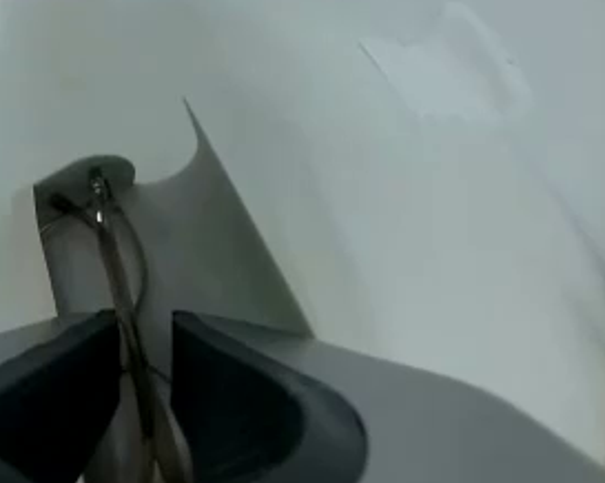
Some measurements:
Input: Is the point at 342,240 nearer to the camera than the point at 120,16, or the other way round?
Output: The point at 342,240.
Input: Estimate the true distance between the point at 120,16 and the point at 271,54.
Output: About 147 millimetres.
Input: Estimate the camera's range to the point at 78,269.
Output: About 130 millimetres.
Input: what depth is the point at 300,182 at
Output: About 202 millimetres.
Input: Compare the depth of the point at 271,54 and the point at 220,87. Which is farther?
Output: The point at 271,54.
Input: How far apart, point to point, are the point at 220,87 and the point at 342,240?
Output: About 133 millimetres.
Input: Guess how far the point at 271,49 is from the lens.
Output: About 261 millimetres.
